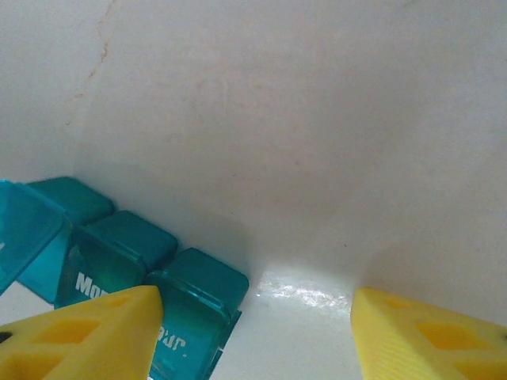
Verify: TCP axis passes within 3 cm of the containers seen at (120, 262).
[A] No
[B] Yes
[A] No

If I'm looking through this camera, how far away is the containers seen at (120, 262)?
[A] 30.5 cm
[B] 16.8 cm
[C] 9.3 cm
[C] 9.3 cm

